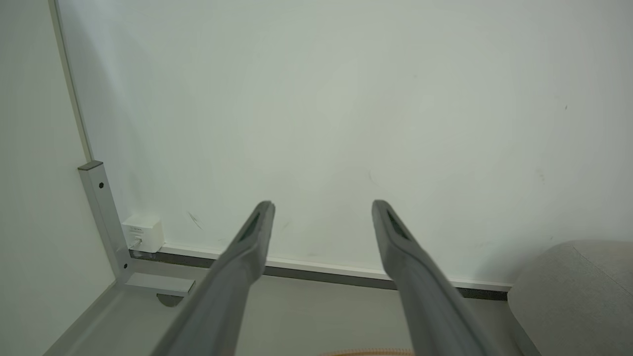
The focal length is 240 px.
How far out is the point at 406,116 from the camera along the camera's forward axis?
0.54 m

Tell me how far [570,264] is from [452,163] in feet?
1.07

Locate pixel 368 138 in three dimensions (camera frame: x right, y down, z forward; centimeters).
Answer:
(12.1, -11.8, 56.3)

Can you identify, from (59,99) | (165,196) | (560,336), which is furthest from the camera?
(165,196)

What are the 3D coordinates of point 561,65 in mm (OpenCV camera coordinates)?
(516, -263, 475)

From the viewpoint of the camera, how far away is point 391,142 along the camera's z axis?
1.853 feet

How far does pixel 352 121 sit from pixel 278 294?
521mm

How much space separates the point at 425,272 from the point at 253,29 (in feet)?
1.84

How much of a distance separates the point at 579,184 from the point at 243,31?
0.89 metres

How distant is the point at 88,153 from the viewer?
18.41 inches

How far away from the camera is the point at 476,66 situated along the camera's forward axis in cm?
48.8

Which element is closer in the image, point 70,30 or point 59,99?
point 59,99

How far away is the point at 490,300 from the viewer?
75.6 centimetres

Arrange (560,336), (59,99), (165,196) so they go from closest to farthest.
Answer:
(59,99) → (560,336) → (165,196)

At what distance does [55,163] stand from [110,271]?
0.930 feet

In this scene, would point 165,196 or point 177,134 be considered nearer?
point 177,134

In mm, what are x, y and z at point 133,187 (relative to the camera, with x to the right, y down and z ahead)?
(-501, -4, 645)

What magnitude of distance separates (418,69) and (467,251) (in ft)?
1.73

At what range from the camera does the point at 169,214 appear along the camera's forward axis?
26.69 inches

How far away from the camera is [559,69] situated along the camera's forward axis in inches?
18.85

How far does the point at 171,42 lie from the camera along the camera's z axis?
19.49 inches

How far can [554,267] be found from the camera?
51.6 cm

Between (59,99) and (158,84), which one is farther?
(158,84)
